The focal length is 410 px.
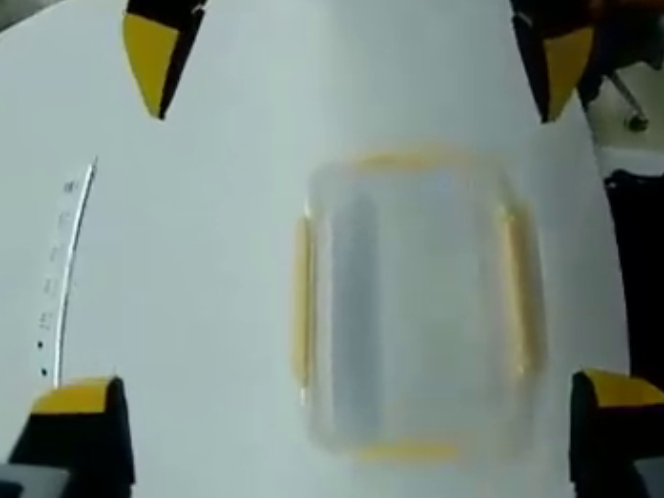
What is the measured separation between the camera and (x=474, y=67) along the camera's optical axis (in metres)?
0.378

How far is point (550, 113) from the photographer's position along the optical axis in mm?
139

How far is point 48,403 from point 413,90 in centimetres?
39.6

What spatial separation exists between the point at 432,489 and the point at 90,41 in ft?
2.543

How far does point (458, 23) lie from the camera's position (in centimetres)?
39.8

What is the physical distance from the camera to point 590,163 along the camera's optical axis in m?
0.326

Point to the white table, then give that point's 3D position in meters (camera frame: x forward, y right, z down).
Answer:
(205, 84), at (0.438, -0.155, -0.192)

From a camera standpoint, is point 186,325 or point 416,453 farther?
point 186,325

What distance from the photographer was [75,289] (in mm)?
392

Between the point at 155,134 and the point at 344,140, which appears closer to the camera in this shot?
the point at 344,140

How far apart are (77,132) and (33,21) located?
0.519 m

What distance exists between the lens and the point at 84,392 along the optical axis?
9.4cm

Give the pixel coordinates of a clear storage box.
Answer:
[415,306]

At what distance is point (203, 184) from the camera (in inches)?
15.59

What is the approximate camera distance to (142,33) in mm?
111

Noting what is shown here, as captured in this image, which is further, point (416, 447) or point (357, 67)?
point (357, 67)

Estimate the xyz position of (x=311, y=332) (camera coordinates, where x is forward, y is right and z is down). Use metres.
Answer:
(0.335, -0.017, 0.071)

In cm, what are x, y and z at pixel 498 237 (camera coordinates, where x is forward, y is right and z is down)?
(32.7, 14.4, -0.7)

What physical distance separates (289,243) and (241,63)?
0.778ft
